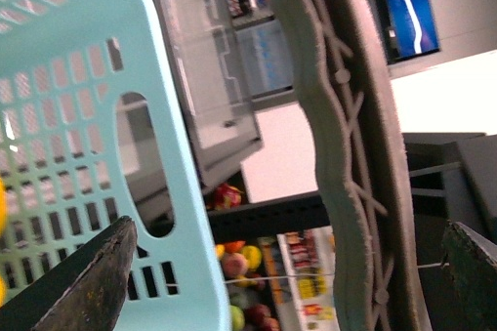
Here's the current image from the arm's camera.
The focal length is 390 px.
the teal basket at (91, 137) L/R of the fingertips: left
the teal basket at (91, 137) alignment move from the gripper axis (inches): 5.1 left, then 2.5 down
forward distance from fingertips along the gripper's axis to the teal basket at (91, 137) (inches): 6.8
